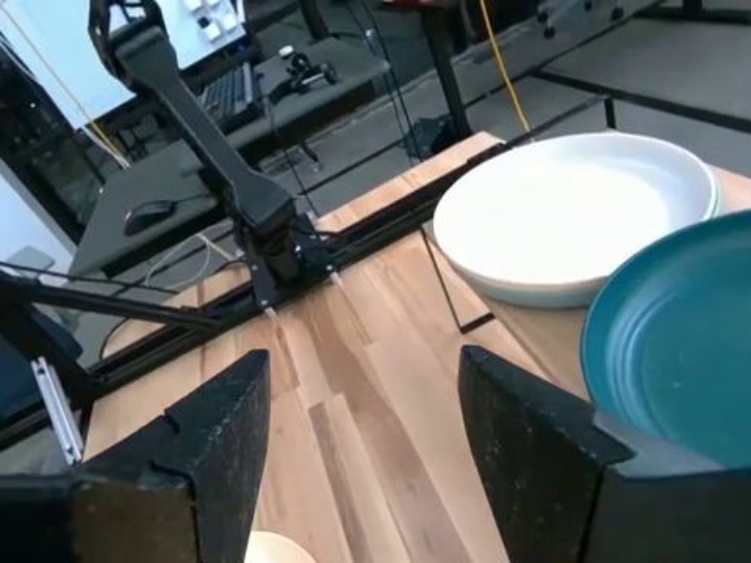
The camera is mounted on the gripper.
After going 0.32 metres forward, am I still short of the dark teal plate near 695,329? Write 1 for yes and 0 for no.
0

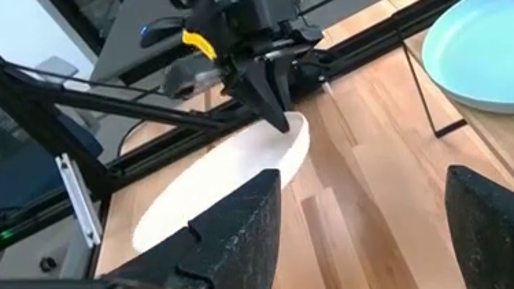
After going 0.4 metres forward, am I still short of the light teal plate near 510,43? Write 1 for yes and 0 for no.
0

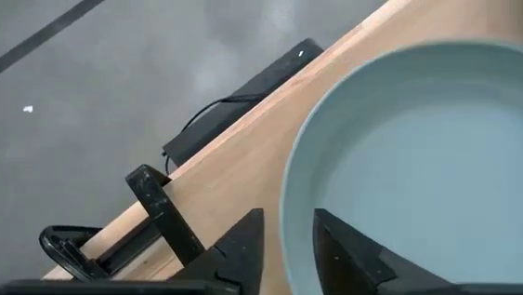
After going 0.02 metres forward, am I still short of the light teal plate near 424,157? Write 1 for yes and 0 for no.
1

